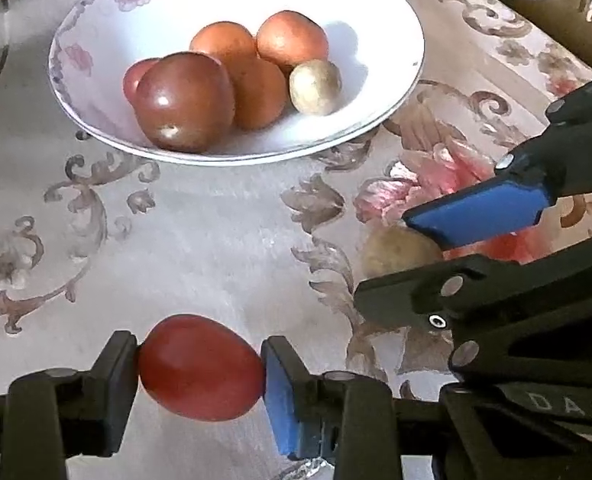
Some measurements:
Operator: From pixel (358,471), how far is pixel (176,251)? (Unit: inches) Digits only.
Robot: 6.5
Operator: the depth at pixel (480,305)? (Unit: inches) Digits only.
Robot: 5.1
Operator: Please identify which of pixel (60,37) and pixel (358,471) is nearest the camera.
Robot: pixel (358,471)
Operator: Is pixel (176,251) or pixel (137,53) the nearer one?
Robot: pixel (176,251)
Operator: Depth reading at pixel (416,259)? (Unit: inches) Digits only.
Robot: 7.2
